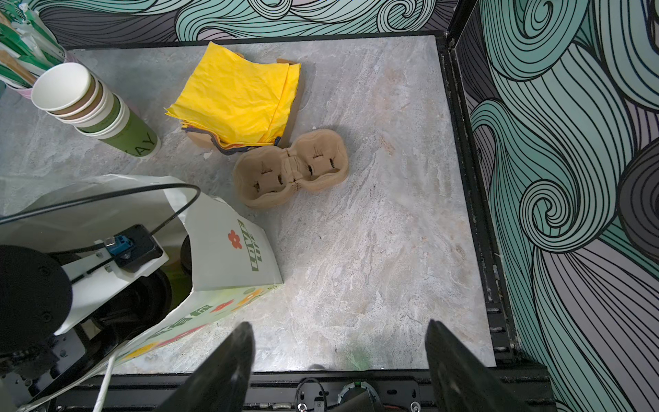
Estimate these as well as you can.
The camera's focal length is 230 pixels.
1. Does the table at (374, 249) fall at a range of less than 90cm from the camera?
yes
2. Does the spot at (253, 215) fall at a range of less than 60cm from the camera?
yes
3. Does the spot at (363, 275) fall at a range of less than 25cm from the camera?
no
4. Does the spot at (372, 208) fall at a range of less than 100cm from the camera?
yes
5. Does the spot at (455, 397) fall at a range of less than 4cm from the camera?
no
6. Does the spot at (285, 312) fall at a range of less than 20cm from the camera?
no
